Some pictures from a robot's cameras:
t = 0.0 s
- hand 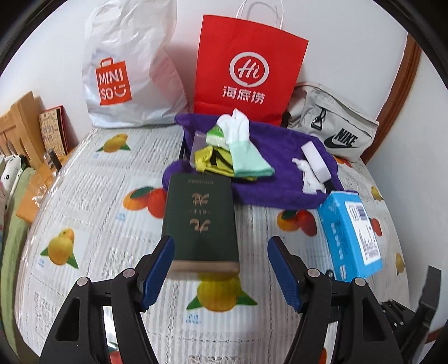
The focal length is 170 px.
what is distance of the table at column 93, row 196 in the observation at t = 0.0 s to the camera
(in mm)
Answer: Looks like 230 mm.
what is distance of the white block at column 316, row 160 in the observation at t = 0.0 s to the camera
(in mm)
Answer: That's 307 mm.
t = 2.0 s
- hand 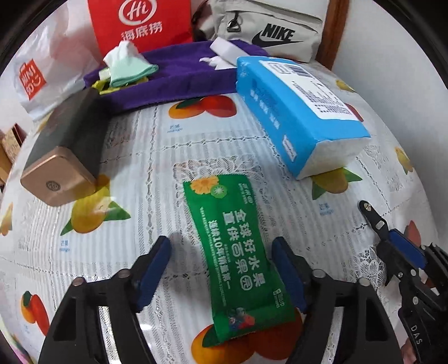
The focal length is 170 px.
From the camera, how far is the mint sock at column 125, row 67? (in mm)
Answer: About 172 mm.
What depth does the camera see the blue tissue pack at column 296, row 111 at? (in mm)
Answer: The blue tissue pack at column 296, row 111 sits about 112 mm away.
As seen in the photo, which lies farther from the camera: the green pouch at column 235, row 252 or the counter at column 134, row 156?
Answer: The counter is farther.
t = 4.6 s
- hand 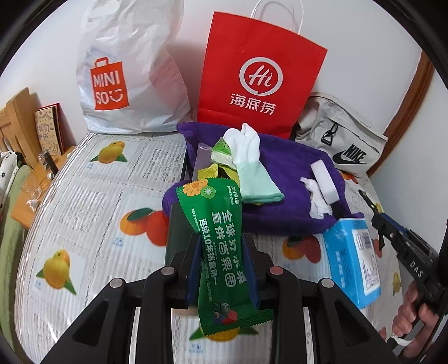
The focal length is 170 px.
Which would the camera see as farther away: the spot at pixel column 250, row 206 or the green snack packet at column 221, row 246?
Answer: Probably the spot at pixel column 250, row 206.
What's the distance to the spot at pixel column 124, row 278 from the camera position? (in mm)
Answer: Approximately 175 mm.
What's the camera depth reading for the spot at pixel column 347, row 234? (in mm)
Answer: 215 mm.
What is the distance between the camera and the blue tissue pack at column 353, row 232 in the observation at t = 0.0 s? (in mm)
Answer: Close to 204 mm.
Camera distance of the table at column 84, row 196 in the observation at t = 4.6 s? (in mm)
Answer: The camera is 222 mm from the table at column 84, row 196 in the observation at t = 4.6 s.
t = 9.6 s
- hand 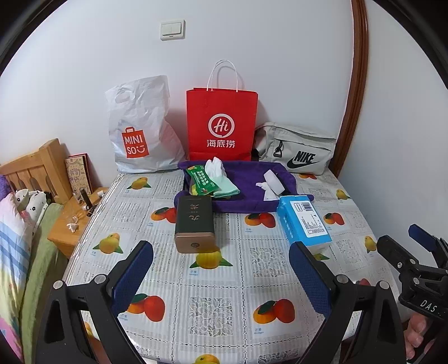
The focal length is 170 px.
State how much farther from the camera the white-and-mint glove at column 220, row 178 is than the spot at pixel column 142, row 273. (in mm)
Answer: by 380 mm
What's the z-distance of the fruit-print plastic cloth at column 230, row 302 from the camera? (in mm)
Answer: About 275 mm from the camera.
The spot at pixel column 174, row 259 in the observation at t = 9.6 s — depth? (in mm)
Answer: The depth is 340 mm.
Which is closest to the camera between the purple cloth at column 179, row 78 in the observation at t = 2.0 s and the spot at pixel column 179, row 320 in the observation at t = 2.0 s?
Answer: The spot at pixel column 179, row 320 in the observation at t = 2.0 s is nearer.
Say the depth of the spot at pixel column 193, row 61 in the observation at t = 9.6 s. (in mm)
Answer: Close to 483 mm.
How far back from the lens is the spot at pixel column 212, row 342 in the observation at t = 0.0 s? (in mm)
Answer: Its depth is about 146 mm.
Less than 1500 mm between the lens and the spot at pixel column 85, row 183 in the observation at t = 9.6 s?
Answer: Yes
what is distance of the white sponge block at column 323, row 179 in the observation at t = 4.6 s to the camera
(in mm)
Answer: Maybe 292 mm.
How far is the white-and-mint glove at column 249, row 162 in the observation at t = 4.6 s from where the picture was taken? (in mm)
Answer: The white-and-mint glove at column 249, row 162 in the observation at t = 4.6 s sits about 247 mm away.
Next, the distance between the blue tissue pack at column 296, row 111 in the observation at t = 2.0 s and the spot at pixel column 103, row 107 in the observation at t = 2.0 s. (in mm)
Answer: About 218 mm apart.
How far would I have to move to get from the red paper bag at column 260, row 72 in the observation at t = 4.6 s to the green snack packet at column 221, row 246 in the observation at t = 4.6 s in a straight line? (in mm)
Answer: I get 315 mm.
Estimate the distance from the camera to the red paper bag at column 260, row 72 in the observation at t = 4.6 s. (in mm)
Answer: Approximately 263 mm.
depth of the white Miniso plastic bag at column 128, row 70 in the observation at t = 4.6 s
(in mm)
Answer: Roughly 187 mm from the viewpoint.
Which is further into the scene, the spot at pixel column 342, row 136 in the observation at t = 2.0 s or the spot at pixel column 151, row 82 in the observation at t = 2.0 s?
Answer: It's the spot at pixel column 151, row 82 in the observation at t = 2.0 s.
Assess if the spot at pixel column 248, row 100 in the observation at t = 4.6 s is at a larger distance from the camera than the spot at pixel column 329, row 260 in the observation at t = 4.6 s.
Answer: Yes
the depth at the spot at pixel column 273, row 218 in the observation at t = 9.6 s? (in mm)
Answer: The depth is 447 mm.
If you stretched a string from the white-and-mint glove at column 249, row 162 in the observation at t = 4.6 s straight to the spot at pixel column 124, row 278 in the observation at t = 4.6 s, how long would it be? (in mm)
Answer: That's roughly 236 mm.
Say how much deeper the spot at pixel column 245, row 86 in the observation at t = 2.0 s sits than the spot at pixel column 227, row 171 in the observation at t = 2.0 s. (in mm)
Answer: by 24 mm
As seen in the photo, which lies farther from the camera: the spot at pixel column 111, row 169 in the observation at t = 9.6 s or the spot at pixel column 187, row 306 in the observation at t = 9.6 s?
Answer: The spot at pixel column 111, row 169 in the observation at t = 9.6 s, it's more distant.
